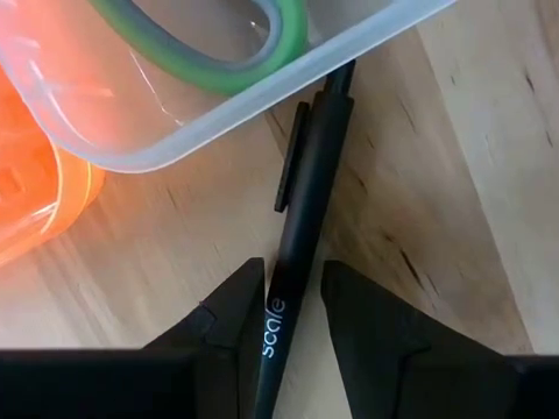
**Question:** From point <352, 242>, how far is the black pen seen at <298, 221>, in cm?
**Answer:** 1.6cm

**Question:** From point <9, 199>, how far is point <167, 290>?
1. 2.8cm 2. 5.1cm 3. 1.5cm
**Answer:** 2.

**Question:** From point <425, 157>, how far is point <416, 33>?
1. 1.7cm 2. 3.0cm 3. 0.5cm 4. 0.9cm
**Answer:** 2.

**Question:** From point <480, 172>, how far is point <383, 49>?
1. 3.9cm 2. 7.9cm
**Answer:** 1.

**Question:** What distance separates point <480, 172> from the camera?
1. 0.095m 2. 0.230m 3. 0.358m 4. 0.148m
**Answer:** 1.

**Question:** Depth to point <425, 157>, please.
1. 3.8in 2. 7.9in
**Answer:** 1.

